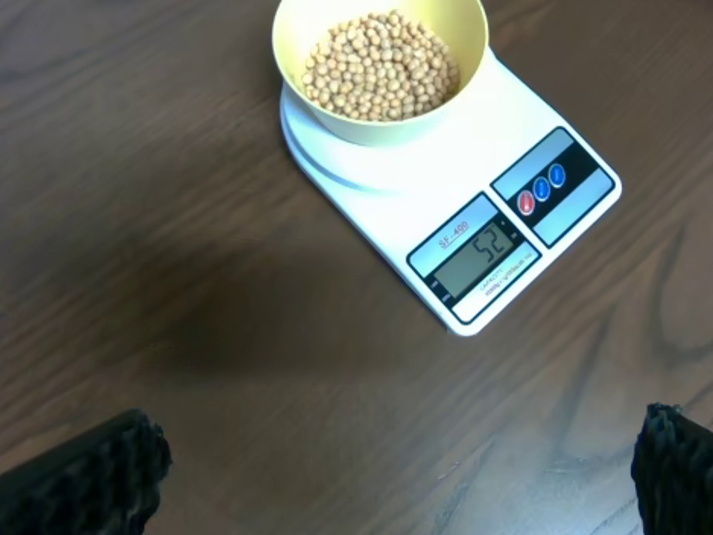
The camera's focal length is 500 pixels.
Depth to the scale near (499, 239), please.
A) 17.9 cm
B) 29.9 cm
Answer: B) 29.9 cm
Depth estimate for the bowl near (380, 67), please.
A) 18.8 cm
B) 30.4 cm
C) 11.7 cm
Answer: B) 30.4 cm
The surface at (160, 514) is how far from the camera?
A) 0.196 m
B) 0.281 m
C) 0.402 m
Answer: B) 0.281 m
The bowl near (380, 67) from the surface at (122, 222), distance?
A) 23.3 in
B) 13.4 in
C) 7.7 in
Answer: C) 7.7 in
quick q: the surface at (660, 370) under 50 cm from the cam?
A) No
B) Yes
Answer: B) Yes
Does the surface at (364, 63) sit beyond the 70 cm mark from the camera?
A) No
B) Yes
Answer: A) No
